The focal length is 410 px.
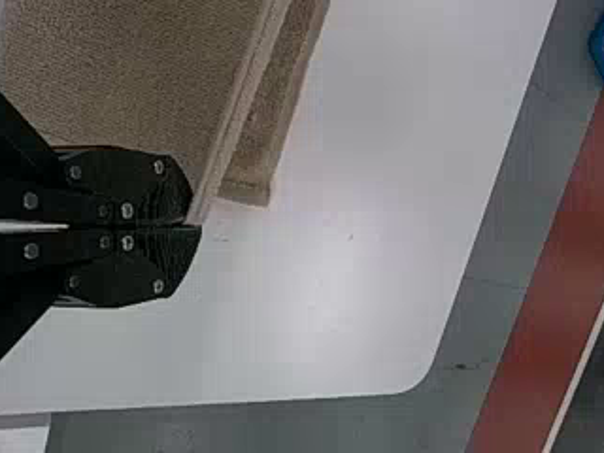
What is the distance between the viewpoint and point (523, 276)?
1891 millimetres

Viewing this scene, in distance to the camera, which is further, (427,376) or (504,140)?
(427,376)

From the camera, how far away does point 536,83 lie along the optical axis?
5.253 feet

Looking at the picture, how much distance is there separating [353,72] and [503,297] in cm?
183.9

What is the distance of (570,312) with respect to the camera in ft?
7.19

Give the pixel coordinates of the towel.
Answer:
(129, 76)

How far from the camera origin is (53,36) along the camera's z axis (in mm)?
225

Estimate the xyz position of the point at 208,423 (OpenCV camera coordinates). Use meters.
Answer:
(-0.293, 0.625, 1.324)

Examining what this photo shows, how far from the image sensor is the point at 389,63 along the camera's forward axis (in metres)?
0.33

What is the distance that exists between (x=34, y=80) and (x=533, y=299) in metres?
2.23

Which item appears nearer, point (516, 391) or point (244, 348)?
point (244, 348)

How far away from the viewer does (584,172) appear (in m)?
1.90

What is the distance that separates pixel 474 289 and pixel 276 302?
1624mm

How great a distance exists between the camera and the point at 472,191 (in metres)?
0.41

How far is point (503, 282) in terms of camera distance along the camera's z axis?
71.79 inches

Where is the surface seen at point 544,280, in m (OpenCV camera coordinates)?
(1.234, 0.274, 1.981)

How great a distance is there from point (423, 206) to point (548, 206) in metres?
1.80

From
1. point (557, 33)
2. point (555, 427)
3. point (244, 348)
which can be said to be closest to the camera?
point (244, 348)
